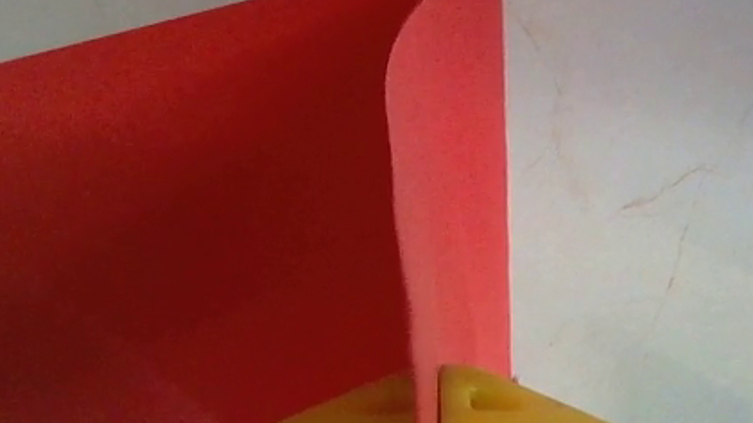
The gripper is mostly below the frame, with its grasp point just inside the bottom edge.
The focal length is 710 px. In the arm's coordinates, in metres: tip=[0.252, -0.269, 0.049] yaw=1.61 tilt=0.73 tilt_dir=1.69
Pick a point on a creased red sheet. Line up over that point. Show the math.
Creased red sheet: pixel (146, 241)
Spot straight below the gripper: (313, 303)
Error right in the image ≈ -0.023 m
Error up in the image ≈ 0.020 m
Image right, in the arm's axes = (cos(yaw), sin(yaw)) = (cos(1.61), sin(1.61)) = (-0.039, 0.999)
Image up, in the arm's axes = (-sin(yaw), cos(yaw)) = (-0.999, -0.039)
Move = error right × image right + error up × image up = -0.023 × (-0.039, 0.999) + 0.020 × (-0.999, -0.039) = (-0.019, -0.024) m
New position = tip + move = (0.252, -0.269) + (-0.019, -0.024) = (0.233, -0.293) m
Distance to move = √((-0.019)² + (-0.024)²) = 0.031 m
Already lined up (within 0.02 m)? 0.031 ≥ 0.02, so no
